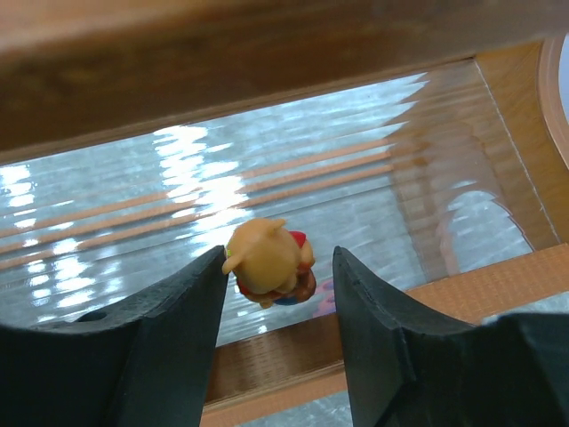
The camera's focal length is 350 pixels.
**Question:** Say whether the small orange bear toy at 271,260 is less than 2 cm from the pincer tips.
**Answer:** No.

